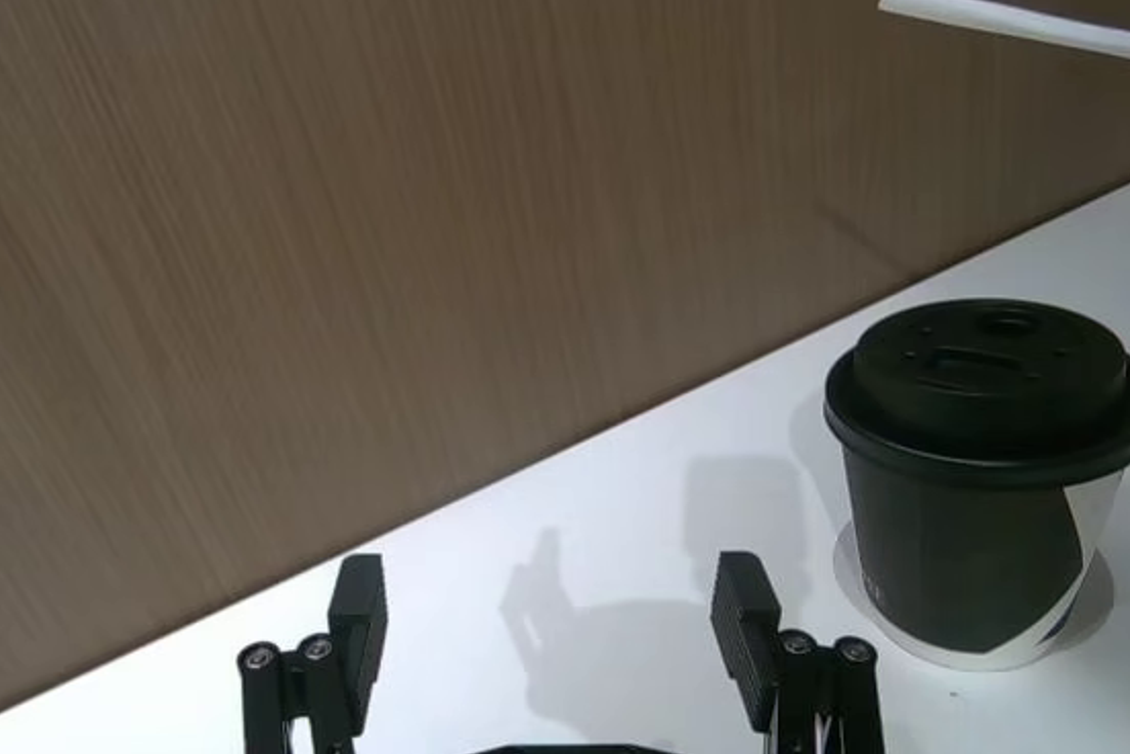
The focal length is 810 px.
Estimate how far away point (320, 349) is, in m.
0.363
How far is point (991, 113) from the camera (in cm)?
50.3
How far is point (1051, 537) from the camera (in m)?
0.228
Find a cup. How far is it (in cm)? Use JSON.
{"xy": [993, 482], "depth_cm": 21.6}
